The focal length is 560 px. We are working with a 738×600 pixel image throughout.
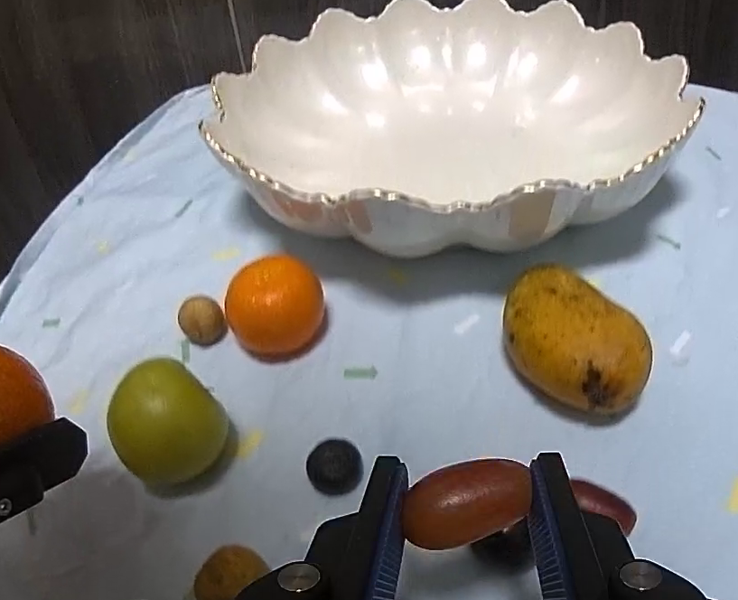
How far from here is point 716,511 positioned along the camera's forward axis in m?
0.16

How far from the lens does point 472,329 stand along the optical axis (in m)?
0.24

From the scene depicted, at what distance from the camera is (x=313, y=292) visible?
23.9 centimetres

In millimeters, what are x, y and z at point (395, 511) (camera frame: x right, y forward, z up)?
(4, 97, -39)

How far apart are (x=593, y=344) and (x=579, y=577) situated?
0.418 feet

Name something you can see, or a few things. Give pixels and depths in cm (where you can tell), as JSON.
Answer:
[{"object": "small tan fruit", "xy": [200, 320], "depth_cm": 25.0}, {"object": "brown round fruit", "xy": [228, 575], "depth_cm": 15.7}, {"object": "yellow mango", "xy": [574, 350], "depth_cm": 18.6}, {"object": "small red oblong fruit", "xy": [465, 501], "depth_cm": 10.4}, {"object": "green apple", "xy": [166, 420], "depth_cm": 18.4}, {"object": "white scalloped bowl", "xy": [296, 191]}]

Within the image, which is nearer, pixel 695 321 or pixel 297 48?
pixel 695 321

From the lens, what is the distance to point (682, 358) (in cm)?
20.9

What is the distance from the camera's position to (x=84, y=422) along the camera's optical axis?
0.23 metres

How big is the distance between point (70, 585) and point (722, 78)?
2.073ft

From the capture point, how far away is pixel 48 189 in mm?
549

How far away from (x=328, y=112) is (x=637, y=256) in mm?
231

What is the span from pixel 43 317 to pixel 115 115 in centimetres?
32.1

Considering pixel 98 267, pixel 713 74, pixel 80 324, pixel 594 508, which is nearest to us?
pixel 594 508

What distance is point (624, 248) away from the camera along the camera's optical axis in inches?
10.28

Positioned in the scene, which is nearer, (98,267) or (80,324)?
(80,324)

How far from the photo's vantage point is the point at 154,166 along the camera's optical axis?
1.260 feet

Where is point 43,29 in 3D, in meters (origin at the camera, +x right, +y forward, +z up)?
(-0.334, 0.437, 0.265)
